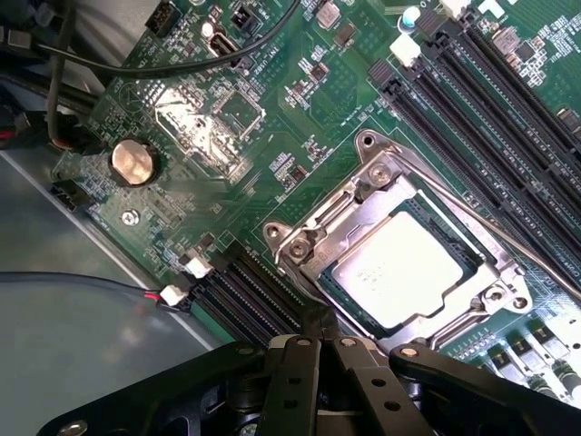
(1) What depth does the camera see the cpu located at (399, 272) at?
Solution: Maybe 5.9 in.
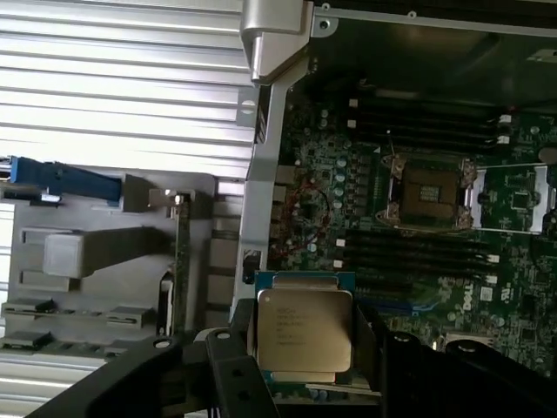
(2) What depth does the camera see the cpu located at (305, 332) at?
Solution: Maybe 5.4 in.
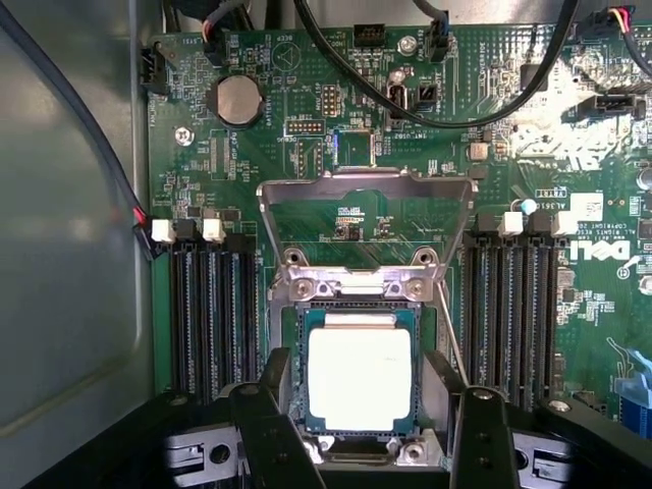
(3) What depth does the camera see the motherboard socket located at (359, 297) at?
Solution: Maybe 6.6 in.
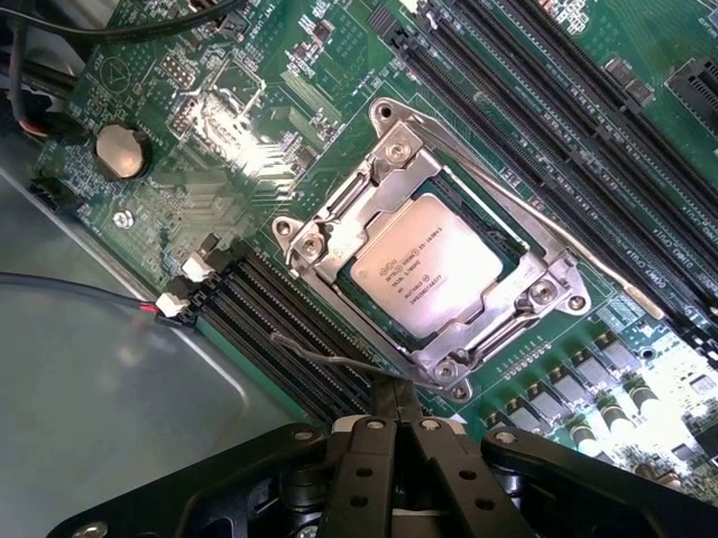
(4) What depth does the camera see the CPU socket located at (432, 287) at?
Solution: Maybe 6.2 in.
